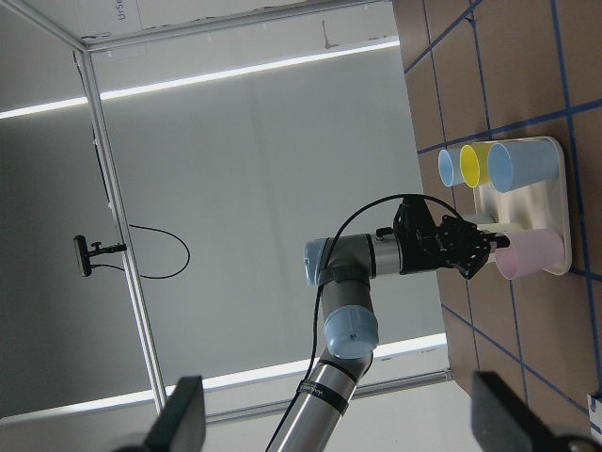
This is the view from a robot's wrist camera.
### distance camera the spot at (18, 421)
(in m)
I'd say 2.48 meters.

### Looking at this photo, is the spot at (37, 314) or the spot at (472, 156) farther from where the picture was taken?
That would be the spot at (37, 314).

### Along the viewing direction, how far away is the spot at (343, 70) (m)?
It's roughly 2.44 meters from the lens.

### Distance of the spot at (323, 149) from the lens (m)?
The depth is 2.48 meters.

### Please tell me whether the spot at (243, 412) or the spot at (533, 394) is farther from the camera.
Farther: the spot at (243, 412)

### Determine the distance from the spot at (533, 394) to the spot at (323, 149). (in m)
It comes to 1.82 meters.

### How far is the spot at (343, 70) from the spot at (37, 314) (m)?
My estimate is 2.21 meters.

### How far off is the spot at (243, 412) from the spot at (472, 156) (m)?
roughly 1.30 meters

